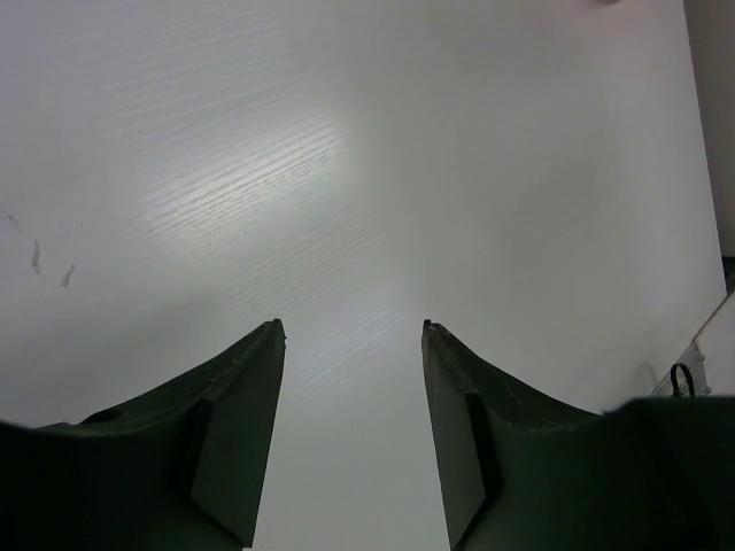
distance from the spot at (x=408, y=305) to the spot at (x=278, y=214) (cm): 13.2
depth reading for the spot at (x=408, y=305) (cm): 37.0
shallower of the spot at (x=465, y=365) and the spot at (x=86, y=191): spot at (x=465, y=365)
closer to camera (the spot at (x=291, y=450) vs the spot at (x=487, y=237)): spot at (x=291, y=450)
